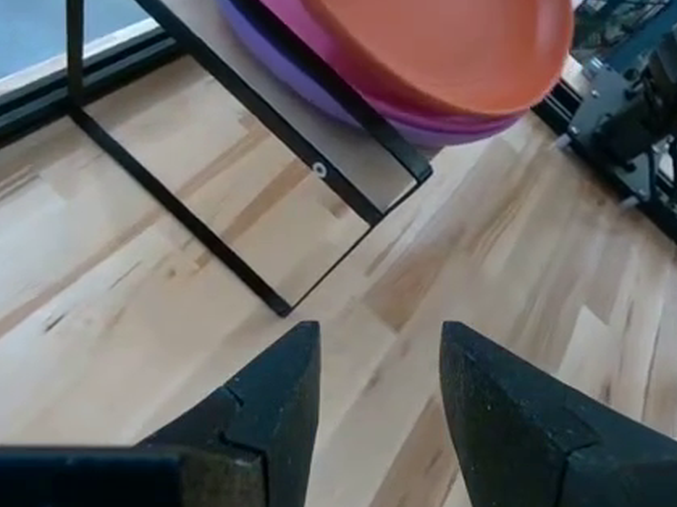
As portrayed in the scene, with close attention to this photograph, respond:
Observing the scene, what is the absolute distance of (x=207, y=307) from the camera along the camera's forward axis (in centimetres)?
33.8

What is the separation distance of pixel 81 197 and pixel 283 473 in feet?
1.05

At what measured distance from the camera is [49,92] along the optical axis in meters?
0.35

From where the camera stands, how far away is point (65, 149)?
13.64 inches

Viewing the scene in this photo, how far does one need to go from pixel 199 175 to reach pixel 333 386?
17.9cm

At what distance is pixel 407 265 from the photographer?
0.43 meters

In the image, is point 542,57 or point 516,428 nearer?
point 516,428

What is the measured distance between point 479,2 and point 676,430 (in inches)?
16.81

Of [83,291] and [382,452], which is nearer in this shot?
[83,291]

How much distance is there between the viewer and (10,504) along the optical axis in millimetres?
35

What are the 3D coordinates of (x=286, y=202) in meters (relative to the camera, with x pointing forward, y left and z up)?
(0.406, 0.040, 0.039)

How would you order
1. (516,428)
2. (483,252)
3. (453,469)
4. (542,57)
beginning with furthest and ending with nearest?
1. (483,252)
2. (453,469)
3. (542,57)
4. (516,428)

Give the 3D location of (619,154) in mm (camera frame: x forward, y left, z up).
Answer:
(604, -327, 115)

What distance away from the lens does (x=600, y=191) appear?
2.014 feet

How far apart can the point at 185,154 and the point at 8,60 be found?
4.081 ft

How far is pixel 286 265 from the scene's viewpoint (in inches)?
14.94

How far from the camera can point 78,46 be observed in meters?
0.31

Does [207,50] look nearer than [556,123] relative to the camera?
Yes

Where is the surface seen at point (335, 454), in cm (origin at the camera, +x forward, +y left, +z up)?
(32.9, 0.2, -12.7)

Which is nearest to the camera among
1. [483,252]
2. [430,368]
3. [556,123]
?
[430,368]

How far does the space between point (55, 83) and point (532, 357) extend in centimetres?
41.8

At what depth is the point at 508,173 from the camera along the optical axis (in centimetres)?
55.1

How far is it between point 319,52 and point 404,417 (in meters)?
0.25
